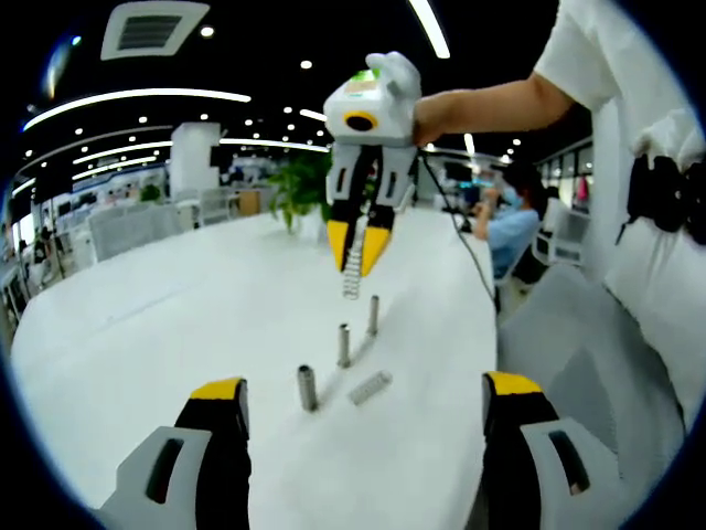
Input: Measure how far the point at (447, 254) and the point at (311, 445) are from each other.
1) 66.0 cm
2) 142.1 cm
3) 306.0 cm
4) 30.7 cm
Output: 1) 66.0 cm
Input: Depth to the point at (447, 254), please.
1) 70.4 cm
2) 112.2 cm
Output: 1) 70.4 cm
Input: Compute the norm of the vector from the point at (453, 430) to the point at (316, 409).
1) 8.6 cm
2) 5.3 cm
3) 13.9 cm
4) 22.6 cm
Output: 3) 13.9 cm
Input: Let me know the depth of the point at (364, 399).
1) 21.9 cm
2) 32.9 cm
3) 14.6 cm
Output: 1) 21.9 cm
